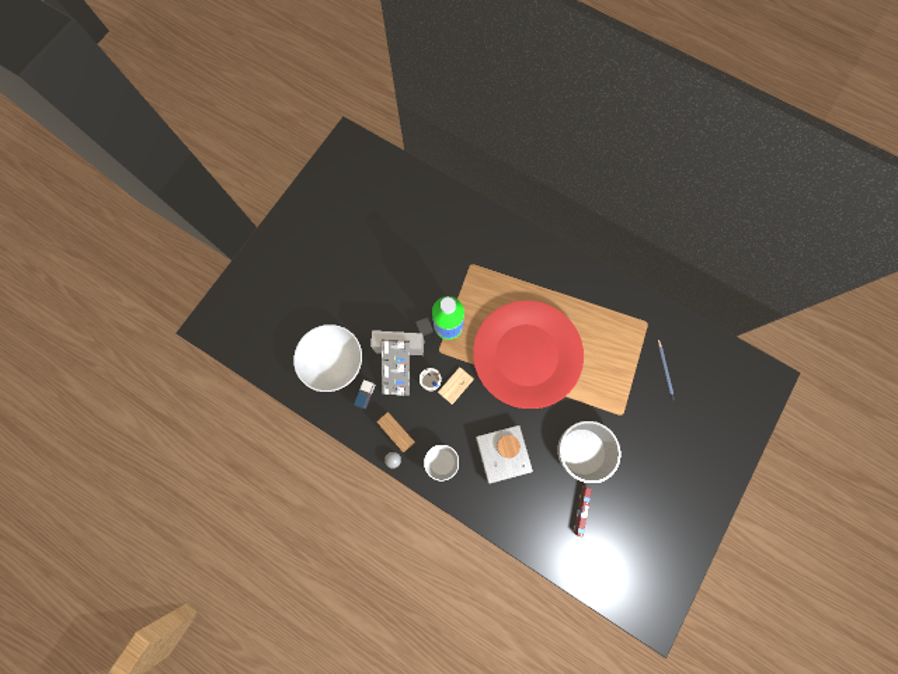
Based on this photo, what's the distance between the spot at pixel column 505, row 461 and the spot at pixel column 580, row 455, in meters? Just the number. 0.166
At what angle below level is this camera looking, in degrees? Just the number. 77
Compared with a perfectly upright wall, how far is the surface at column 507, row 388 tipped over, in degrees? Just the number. 70
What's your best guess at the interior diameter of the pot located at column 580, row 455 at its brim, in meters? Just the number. 0.113
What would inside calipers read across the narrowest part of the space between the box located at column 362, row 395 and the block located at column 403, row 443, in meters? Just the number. 0.042
